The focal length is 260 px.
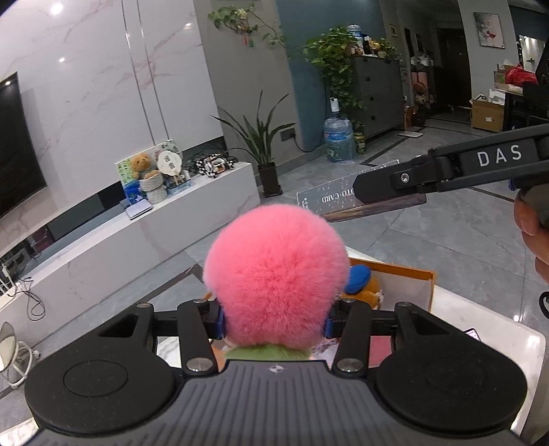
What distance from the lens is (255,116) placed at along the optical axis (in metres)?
1.825

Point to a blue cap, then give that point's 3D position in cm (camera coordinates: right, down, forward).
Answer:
(360,285), at (10.6, 7.0, 30.3)

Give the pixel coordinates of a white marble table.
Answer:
(508,340)

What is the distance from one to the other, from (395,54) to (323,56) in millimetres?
1243

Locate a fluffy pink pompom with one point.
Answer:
(276, 274)

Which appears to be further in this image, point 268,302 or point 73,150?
point 73,150

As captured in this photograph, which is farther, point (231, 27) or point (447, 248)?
point (231, 27)

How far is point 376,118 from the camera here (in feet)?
7.674

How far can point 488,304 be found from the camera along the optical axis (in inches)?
28.09

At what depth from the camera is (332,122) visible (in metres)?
2.018

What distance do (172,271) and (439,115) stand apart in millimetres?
4887

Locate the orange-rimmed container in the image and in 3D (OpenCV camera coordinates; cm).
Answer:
[408,285], at (19.1, 8.0, 32.7)

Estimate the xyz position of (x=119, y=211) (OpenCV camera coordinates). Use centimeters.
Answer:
(-98.1, -11.1, 139.2)

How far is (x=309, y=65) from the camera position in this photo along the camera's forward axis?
1970 mm

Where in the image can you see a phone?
(472, 333)

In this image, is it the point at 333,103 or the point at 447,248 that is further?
the point at 333,103

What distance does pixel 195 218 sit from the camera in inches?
57.18

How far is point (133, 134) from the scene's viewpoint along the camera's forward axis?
1279 mm

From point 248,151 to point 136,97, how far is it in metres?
0.925

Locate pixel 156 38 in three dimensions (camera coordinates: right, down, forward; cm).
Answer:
(-74.0, -118.3, 112.9)

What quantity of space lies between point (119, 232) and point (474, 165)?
1.409 metres

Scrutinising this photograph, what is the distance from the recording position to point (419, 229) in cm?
119.2

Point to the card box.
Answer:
(333, 201)
